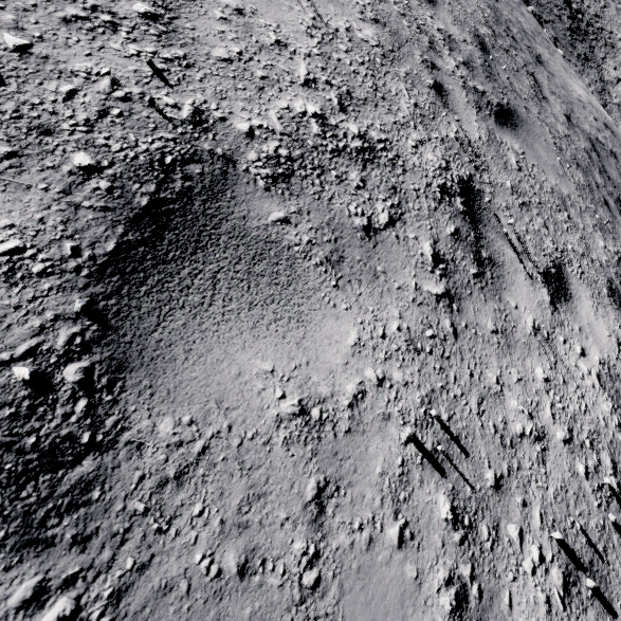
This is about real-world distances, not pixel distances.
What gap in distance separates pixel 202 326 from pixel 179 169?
0.65m

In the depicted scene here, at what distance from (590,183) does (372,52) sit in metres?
4.61

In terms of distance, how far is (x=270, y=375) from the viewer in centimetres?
118

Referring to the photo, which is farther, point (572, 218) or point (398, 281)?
point (572, 218)

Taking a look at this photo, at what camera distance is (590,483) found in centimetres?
186

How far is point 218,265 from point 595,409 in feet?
8.35

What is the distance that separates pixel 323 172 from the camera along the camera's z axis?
1773 millimetres

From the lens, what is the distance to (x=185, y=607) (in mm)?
820

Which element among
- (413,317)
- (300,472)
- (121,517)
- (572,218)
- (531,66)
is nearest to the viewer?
(121,517)

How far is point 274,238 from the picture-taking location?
1.43 m

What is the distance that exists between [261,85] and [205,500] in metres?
1.92

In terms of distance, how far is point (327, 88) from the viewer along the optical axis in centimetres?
212

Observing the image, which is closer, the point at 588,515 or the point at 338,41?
the point at 588,515

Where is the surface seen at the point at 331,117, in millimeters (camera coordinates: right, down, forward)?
(125, -1137, 2019)

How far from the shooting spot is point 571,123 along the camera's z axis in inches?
261

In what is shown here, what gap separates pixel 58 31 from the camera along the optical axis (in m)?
1.29

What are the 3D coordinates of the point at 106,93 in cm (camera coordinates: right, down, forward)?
(-77, -81, 128)

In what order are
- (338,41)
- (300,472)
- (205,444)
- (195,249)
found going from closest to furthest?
(205,444)
(300,472)
(195,249)
(338,41)

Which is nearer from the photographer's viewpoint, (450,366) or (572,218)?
(450,366)

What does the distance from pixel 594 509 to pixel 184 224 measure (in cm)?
245

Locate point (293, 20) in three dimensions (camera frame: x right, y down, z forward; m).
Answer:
(-0.11, -1.91, 2.26)

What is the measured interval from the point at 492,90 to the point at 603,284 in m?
2.65

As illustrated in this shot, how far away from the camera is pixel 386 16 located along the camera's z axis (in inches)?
128
